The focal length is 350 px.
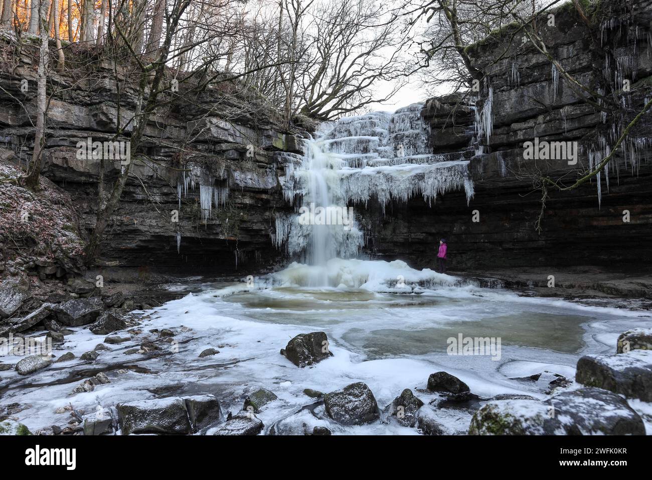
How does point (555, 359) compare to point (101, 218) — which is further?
point (101, 218)

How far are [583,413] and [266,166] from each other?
1145cm

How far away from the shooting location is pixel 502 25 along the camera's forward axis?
36.4 ft

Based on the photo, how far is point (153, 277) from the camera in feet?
36.9

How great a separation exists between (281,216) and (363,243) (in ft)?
11.1

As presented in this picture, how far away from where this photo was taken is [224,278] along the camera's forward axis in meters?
12.5

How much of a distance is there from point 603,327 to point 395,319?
11.7 feet

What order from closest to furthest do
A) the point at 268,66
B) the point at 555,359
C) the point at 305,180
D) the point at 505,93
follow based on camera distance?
1. the point at 555,359
2. the point at 268,66
3. the point at 505,93
4. the point at 305,180

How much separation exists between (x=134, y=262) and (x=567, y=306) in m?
11.9

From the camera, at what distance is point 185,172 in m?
10.6

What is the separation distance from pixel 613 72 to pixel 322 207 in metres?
8.86

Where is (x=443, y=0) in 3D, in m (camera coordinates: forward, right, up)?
(5.02, 1.69, 3.45)

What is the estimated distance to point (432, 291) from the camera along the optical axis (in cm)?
1066

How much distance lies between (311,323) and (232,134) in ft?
25.9

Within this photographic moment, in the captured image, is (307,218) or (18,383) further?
(307,218)

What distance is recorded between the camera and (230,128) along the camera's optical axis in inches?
464

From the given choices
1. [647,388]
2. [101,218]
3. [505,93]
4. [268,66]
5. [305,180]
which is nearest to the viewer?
[647,388]

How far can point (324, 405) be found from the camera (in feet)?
10.3

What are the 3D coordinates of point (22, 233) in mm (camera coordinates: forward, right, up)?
(7766, -6766, 140)

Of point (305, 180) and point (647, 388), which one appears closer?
point (647, 388)

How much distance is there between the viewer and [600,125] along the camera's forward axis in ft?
28.6

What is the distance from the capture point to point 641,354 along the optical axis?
3236 millimetres

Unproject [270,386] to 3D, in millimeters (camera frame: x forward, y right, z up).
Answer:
(3607, -575, -1516)
